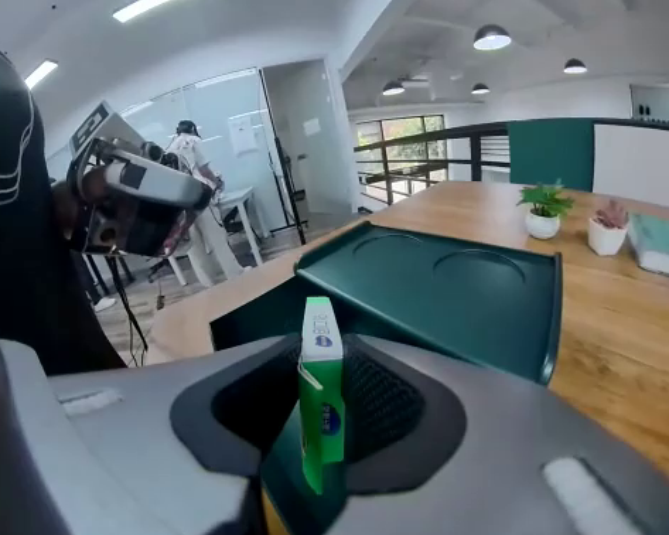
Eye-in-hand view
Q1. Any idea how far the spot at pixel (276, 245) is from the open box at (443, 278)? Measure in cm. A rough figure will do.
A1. 268 cm

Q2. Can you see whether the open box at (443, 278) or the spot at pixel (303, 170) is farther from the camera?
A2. the spot at pixel (303, 170)

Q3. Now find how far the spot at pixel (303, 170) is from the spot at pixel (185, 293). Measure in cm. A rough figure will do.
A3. 262 cm

